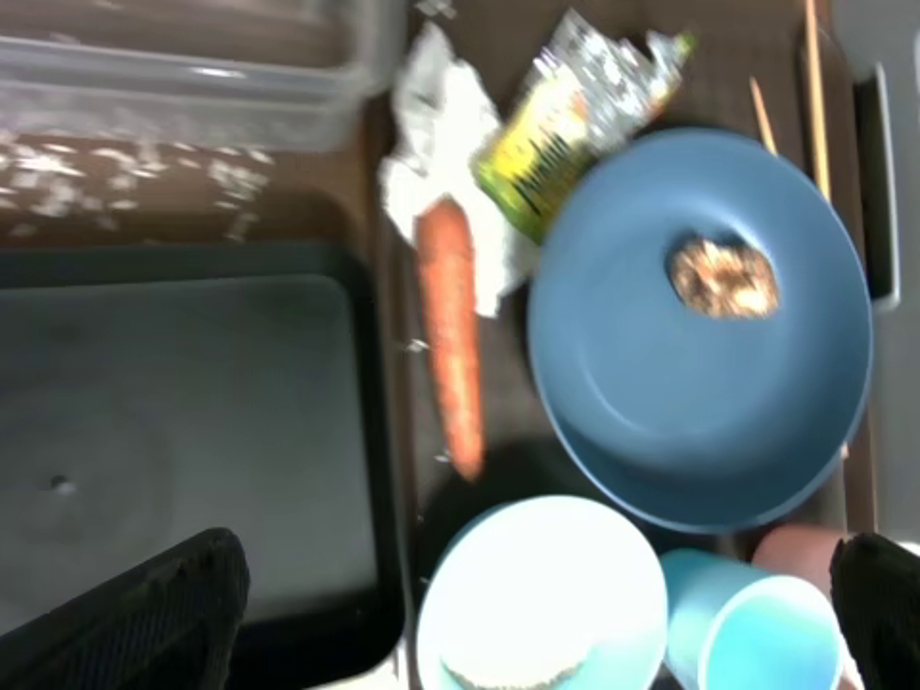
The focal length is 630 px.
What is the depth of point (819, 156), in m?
0.389
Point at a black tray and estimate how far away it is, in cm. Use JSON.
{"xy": [154, 374], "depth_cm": 27.0}
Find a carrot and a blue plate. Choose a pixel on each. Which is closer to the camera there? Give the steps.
Carrot: pixel (445, 236), depth ≈ 28.9 cm
Blue plate: pixel (704, 405), depth ≈ 36.4 cm
Comparison: 28.9 < 36.4
Answer: carrot
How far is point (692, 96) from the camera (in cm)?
36.9
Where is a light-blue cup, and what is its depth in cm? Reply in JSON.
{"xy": [752, 616], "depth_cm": 31.7}
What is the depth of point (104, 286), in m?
0.265
